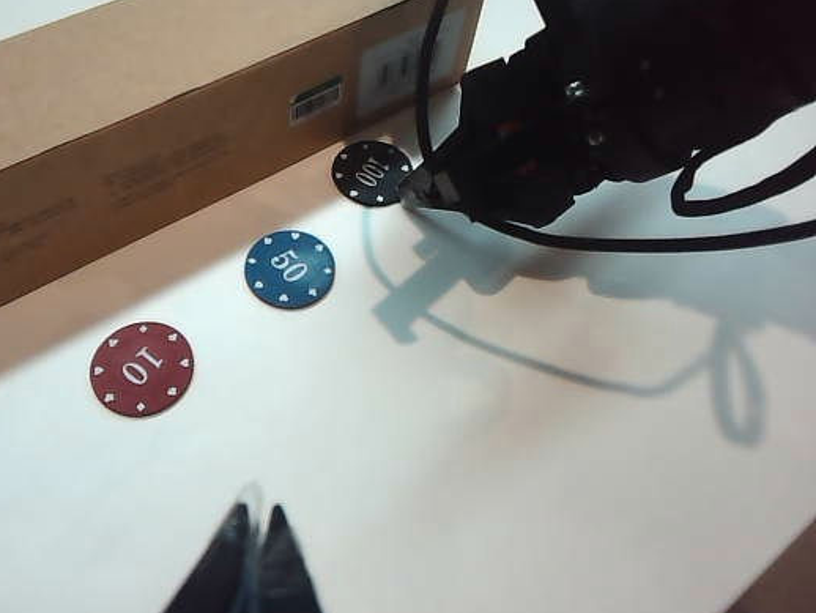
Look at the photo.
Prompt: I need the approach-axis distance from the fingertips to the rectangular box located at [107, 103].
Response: About 18.9 centimeters.

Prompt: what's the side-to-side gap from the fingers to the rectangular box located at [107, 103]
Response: Left by 7.2 centimeters.

